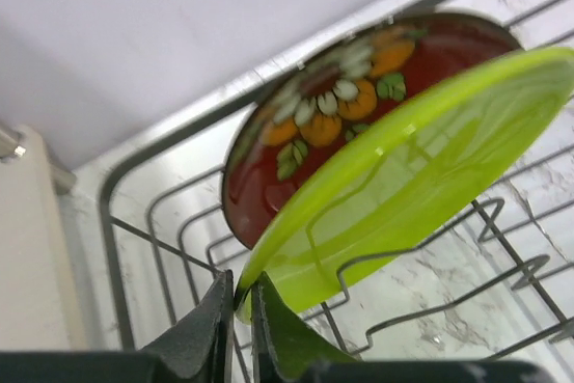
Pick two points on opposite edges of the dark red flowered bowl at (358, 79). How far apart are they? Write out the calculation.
Actual size ≈ 12.3 cm
Edge pixels: (222, 196), (468, 13)
Size in the image = √((468 − 222)² + (196 − 13)²) = 307 px
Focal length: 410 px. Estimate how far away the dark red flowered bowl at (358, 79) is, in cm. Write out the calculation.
Depth = focal length × actual size / size in the image = 410 × 12.3 / 307 = 16.4 cm
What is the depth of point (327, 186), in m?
0.119
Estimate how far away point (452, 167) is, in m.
0.163
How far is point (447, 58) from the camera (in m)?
0.171
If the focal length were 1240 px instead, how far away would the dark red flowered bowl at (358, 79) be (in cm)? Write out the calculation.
Depth = focal length × actual size / size in the image = 1240 × 12.3 / 307 = 49.7 cm
